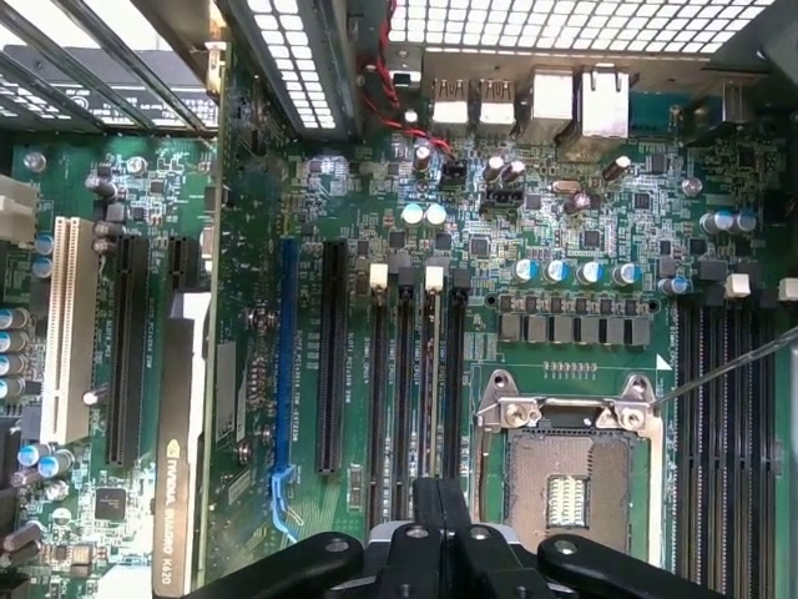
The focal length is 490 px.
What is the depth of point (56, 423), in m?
0.181
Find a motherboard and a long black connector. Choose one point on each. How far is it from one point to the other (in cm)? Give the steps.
Motherboard: at (319, 327), depth ≈ 19.8 cm
Long black connector: at (337, 252), depth ≈ 19.5 cm
Difference across the image ≈ 3.1 cm
Depth difference = 19.8 - 19.5 = 0.3 cm
Straight-line distance = √(difference across the image² + depth difference²) = √(3.1² + 0.3²) = 3.1 cm
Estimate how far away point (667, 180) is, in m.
0.201
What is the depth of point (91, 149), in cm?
20.1
